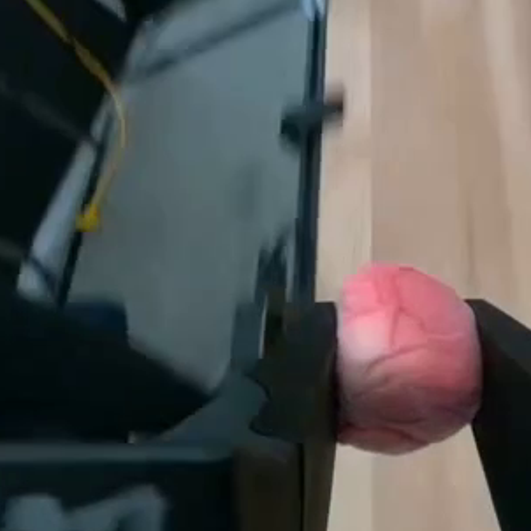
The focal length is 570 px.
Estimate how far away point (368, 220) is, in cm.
36.0
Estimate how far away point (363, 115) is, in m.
0.397
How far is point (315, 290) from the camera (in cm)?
36.2
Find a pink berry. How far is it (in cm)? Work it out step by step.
Location: (405, 356)
Opposite edges: (409, 268), (409, 452)
Apparent size = 452 - 268 = 184 px
True size ≈ 3.0 cm
Distance = focal length · true size / apparent size = 570 · 3.0 / 184 = 9.3 cm
